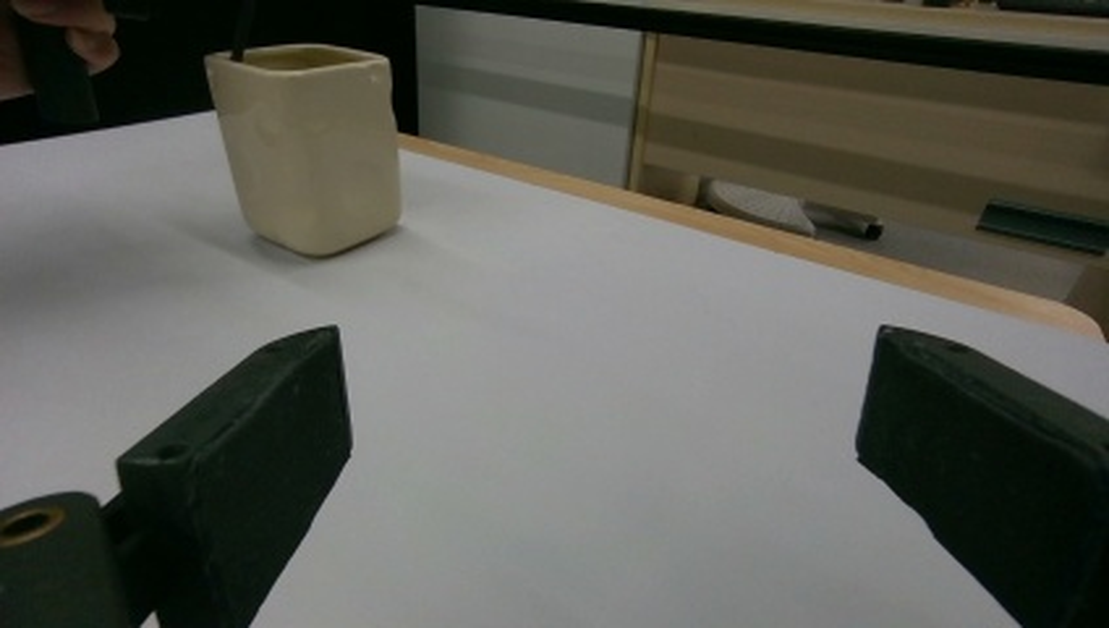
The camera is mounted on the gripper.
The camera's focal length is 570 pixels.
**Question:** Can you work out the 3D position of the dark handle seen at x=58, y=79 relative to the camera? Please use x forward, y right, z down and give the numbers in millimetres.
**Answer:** 310, -271, -128

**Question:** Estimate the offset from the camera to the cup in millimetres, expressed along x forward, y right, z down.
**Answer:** 290, -129, -110

